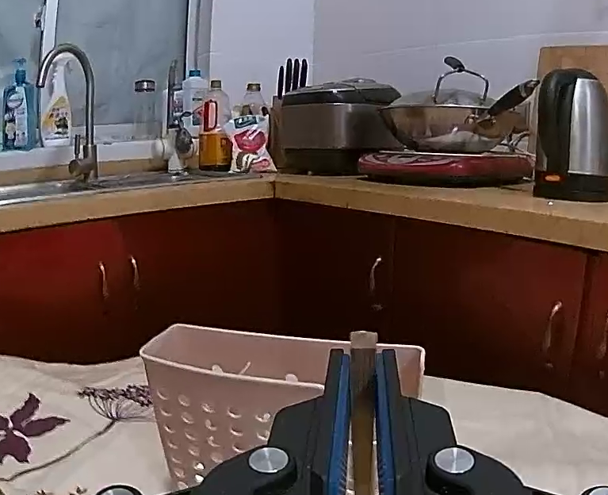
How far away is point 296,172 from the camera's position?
1.257 meters

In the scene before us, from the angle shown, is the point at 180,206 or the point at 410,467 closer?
the point at 410,467

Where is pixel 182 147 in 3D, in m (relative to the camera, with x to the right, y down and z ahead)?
(-0.363, -0.294, 1.403)

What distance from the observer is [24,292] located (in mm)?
792

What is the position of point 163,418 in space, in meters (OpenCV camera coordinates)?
(-0.101, 0.119, 0.321)

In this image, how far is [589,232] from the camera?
1.812 ft

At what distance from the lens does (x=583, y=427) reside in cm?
44.1

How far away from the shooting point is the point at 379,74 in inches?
60.50

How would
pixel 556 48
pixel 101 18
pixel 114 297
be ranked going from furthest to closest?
pixel 101 18, pixel 556 48, pixel 114 297

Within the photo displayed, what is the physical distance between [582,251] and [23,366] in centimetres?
77.2

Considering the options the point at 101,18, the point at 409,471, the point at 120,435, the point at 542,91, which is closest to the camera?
the point at 409,471

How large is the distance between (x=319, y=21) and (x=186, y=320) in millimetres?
1280

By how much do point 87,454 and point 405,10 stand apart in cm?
147.8

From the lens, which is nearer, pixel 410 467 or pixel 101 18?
pixel 410 467

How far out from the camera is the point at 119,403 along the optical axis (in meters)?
0.509

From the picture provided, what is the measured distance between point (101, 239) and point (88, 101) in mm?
545

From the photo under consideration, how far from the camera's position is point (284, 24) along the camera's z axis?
66.60 inches

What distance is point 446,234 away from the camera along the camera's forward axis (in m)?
0.750

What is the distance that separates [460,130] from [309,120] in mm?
383

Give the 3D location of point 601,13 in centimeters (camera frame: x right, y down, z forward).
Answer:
(70.8, -58.0, 93.3)

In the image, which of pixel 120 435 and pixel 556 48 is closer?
pixel 120 435

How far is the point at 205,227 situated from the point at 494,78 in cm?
85.5

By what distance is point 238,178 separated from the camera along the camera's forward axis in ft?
3.723
